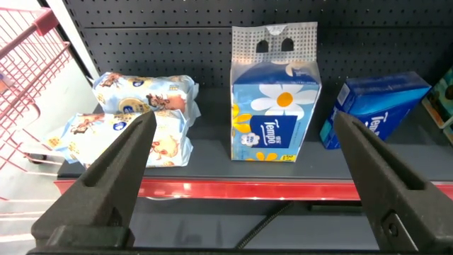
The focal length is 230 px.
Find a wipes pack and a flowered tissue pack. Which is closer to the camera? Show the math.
Wipes pack: at (128, 94), depth: about 49.7 cm
Flowered tissue pack: at (276, 80), depth: about 34.3 cm
Comparison: 34.3 < 49.7
Answer: flowered tissue pack
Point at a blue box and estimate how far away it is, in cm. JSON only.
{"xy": [378, 98], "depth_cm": 41.2}
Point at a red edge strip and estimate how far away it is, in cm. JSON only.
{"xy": [225, 190], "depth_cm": 46.8}
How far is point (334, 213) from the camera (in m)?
0.798
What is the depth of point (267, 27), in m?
0.337
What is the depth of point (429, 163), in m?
0.496
